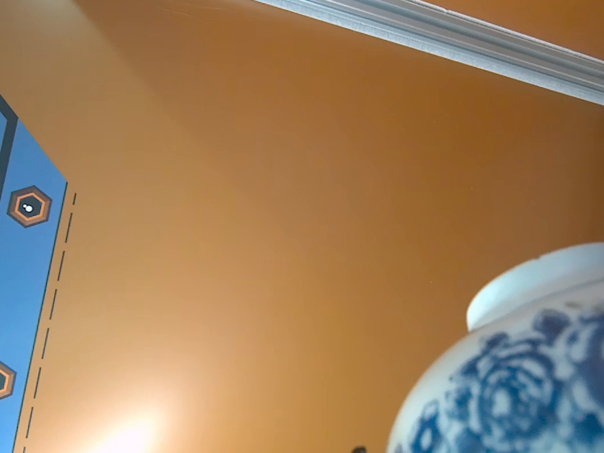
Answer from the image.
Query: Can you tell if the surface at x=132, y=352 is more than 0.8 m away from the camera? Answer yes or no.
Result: No.
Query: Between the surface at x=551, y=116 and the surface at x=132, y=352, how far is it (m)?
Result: 0.680 m.
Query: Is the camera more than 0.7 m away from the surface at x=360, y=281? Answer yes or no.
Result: No.
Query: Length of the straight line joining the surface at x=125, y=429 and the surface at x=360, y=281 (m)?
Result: 0.340 m.
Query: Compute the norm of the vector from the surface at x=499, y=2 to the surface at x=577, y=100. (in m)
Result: 0.212 m.
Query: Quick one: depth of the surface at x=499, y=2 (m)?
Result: 0.493 m.
